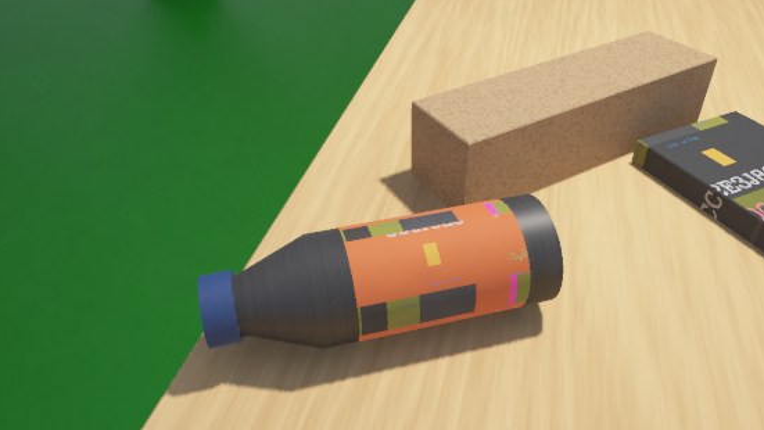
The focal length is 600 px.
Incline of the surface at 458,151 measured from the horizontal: 90 degrees
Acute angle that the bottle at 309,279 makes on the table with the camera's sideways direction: 14 degrees
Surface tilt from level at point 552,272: 74 degrees
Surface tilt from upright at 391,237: 84 degrees
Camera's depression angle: 39 degrees
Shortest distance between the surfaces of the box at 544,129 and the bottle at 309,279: 2.9cm
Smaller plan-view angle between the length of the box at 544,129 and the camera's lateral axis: 30 degrees
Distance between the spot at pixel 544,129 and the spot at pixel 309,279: 16.1cm
